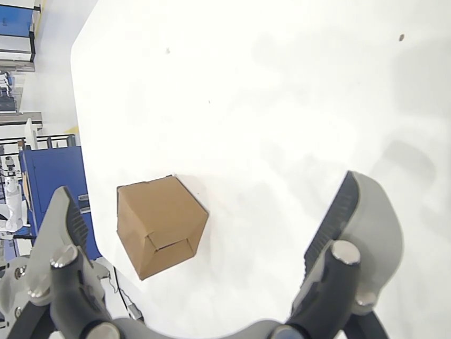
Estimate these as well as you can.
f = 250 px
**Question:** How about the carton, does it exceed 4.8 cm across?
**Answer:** yes

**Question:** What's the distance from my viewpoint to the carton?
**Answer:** around 27.0 cm

